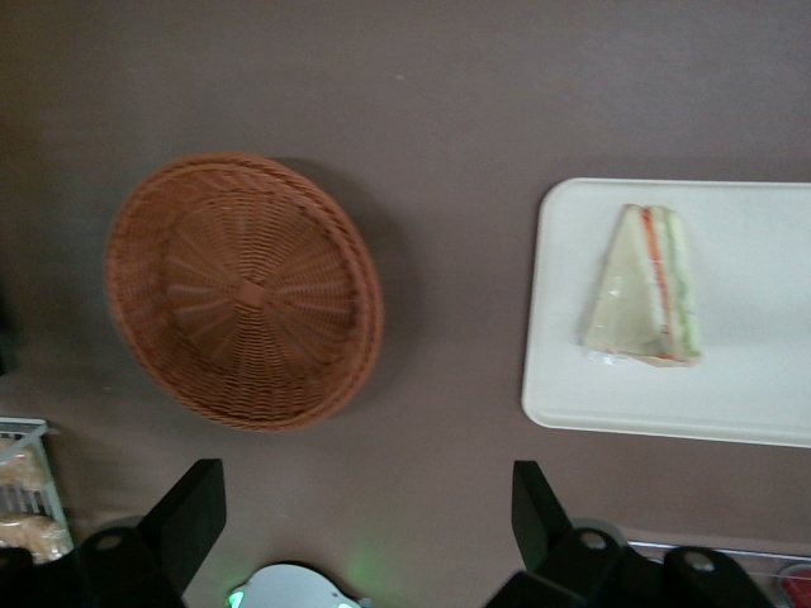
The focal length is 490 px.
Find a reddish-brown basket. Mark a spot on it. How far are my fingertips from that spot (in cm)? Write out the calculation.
Where the fingertips would meet: at (372, 468), depth ≈ 16.3 cm
Reddish-brown basket: at (246, 300), depth ≈ 52.9 cm
Forward = object depth − fingertip depth = 52.9 − 16.3 = 36.6 cm
Right of the fingertips ≈ -16.3 cm
Down from the fingertips ≈ -6.3 cm
Total distance = √(forward² + right² + down²) = √(36.6² + (-16.3)² + (-6.3)²) = 40.6 cm
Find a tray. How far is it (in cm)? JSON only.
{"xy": [748, 392], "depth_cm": 50.0}
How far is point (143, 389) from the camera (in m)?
0.610
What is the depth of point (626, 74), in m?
0.422
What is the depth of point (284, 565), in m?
0.653
